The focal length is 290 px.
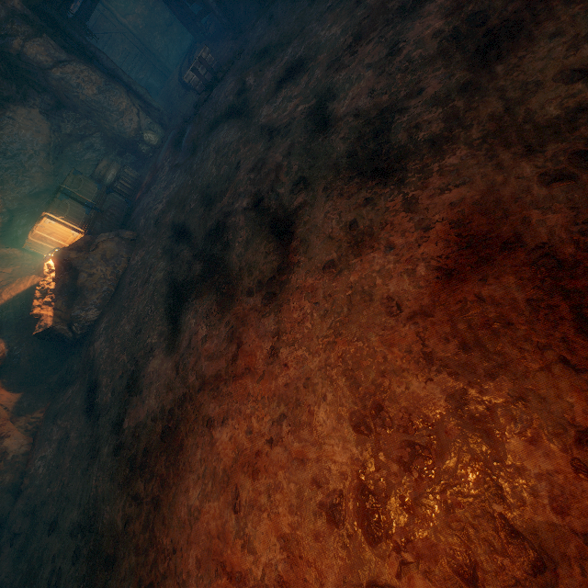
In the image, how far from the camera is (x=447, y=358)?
1.98 meters

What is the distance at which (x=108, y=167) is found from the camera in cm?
1001

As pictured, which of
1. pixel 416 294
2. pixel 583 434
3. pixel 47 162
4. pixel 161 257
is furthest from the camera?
pixel 47 162

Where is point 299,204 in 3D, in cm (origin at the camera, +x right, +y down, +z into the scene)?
(7, -118, 388)

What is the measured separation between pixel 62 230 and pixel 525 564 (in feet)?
34.9

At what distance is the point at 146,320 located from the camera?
5.19 meters

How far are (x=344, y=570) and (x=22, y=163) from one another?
44.7 feet

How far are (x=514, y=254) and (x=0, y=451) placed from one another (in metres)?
8.96

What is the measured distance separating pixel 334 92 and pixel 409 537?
5.29 meters

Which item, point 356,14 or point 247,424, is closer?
point 247,424

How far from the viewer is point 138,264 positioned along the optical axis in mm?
7137

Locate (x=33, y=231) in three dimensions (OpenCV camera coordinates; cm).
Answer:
(-728, -176, 822)

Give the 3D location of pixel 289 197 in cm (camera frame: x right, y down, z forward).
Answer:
(-6, -133, 405)

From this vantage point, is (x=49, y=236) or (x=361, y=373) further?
(x=49, y=236)

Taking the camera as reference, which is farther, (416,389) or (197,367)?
(197,367)

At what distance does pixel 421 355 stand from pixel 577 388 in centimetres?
80

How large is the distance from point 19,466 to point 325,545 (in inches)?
281

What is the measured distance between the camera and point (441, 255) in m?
2.28

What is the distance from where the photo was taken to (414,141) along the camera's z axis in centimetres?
301

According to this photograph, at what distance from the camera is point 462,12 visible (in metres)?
3.36

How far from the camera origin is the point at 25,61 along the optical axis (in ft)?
28.9

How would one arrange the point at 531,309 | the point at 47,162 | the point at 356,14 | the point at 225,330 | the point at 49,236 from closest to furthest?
1. the point at 531,309
2. the point at 225,330
3. the point at 356,14
4. the point at 49,236
5. the point at 47,162

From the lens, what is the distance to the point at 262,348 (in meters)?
3.20
